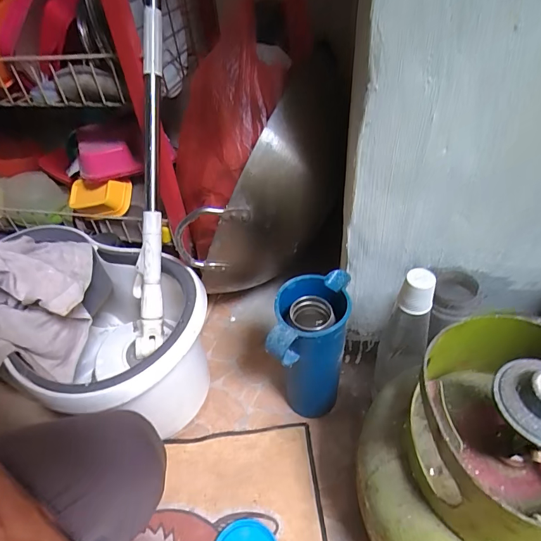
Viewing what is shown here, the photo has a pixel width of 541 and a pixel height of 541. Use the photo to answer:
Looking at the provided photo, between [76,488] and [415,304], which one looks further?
[415,304]

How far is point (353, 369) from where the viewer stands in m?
0.65

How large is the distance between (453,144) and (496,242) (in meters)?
0.14

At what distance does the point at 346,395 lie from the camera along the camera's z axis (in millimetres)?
626

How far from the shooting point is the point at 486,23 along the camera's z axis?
1.040 ft

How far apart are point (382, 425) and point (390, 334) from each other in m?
0.12

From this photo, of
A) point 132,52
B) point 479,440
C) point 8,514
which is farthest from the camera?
point 132,52

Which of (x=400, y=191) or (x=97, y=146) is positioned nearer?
(x=400, y=191)

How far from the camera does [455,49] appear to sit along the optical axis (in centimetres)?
32.9

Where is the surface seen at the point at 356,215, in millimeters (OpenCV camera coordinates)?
(105, -68, 462)

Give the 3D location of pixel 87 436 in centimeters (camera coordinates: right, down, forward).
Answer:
(-16.1, 14.5, 33.2)

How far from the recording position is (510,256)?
45.8cm

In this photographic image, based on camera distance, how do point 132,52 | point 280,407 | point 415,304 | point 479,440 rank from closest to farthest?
point 479,440 < point 415,304 < point 132,52 < point 280,407

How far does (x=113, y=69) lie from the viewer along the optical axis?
57.3cm

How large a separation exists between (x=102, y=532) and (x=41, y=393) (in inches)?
7.14

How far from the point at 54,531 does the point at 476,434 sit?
1.214ft

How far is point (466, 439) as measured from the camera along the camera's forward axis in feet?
1.20

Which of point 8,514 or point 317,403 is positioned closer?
point 8,514

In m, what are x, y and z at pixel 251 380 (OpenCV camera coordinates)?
(-0.032, 0.187, 0.646)

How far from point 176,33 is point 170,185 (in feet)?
0.90

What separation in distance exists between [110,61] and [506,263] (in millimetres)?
617

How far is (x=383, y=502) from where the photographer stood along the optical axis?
14.17 inches

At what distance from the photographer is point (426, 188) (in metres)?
0.42
